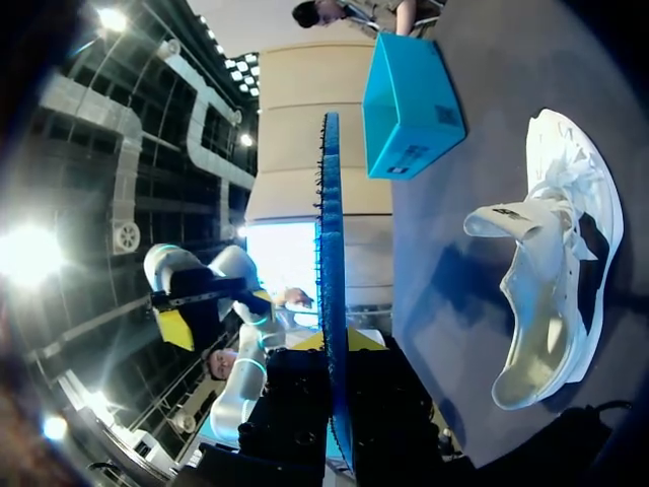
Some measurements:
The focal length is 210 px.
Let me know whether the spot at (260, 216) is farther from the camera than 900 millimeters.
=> yes
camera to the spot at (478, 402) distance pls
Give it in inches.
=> Looking through the camera, the spot at (478, 402) is about 10.2 inches away.
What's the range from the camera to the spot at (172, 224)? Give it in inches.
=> Relative to the camera, the spot at (172, 224) sits at a depth of 144.9 inches.
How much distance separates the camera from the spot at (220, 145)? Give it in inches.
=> The spot at (220, 145) appears at a camera distance of 181.5 inches.
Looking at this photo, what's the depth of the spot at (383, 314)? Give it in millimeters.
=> Seen from the camera, the spot at (383, 314) lies at a depth of 2129 millimeters.
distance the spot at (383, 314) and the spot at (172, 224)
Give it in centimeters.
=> The straight-line distance between the spot at (383, 314) and the spot at (172, 224) is 460.3 centimeters.
